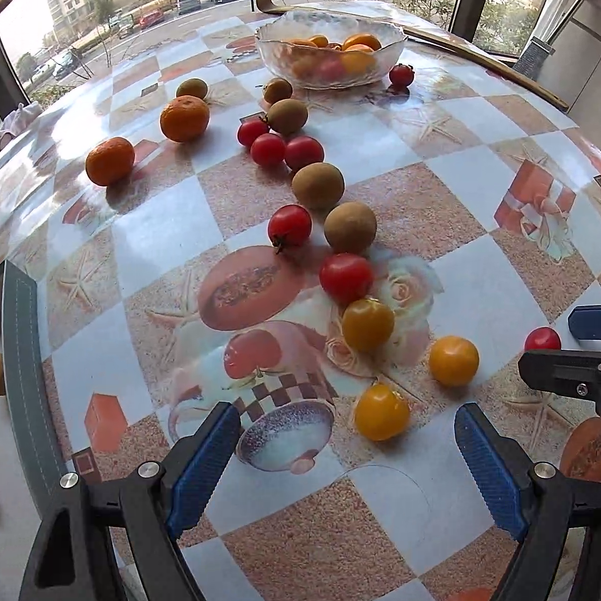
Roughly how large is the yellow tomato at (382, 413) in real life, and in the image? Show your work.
Physical size ≈ 2.2 cm
Edge pixels: (364, 436), (400, 392)
Apparent size = √((400 - 364)² + (436 - 392)²) = 57 px
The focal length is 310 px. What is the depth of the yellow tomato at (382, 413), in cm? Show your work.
Distance = focal length · physical size / apparent size = 310 · 2.2 / 57 = 12.0 cm
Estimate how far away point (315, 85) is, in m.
0.189
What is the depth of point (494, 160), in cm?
18.6
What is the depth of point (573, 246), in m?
0.167
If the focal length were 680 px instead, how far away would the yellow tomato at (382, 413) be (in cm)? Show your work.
Distance = focal length · physical size / apparent size = 680 · 2.2 / 57 = 26.2 cm
